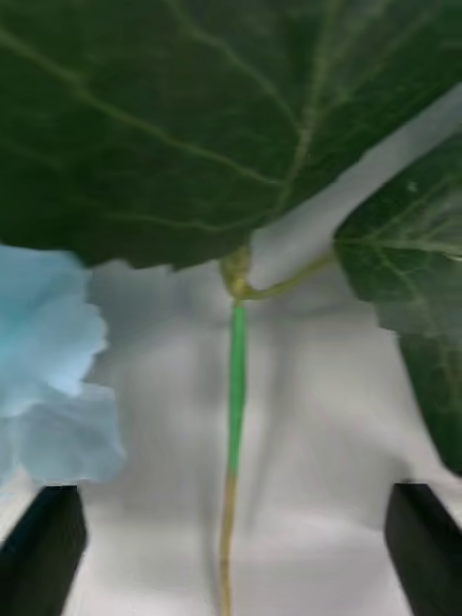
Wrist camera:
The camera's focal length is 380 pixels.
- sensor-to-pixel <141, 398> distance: 0.109 m
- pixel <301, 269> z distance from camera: 0.097 m
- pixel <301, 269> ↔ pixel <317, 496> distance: 0.063 m
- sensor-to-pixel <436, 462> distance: 0.098 m
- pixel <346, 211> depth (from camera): 0.093 m
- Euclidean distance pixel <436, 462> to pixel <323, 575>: 0.046 m
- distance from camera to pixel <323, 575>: 0.108 m
